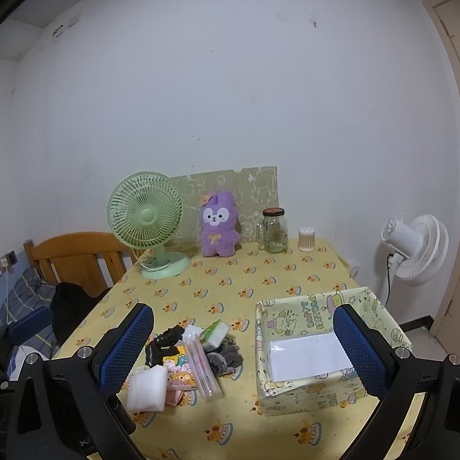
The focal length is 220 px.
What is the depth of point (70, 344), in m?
0.347
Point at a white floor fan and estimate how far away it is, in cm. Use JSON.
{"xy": [420, 245], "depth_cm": 59.8}
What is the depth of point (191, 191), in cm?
77.2
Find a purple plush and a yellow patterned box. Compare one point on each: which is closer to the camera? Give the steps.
Purple plush: at (219, 237), depth ≈ 71.3 cm
Yellow patterned box: at (288, 318), depth ≈ 33.2 cm
Depths: 33.2 < 71.3
Answer: yellow patterned box
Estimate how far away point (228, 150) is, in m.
0.716
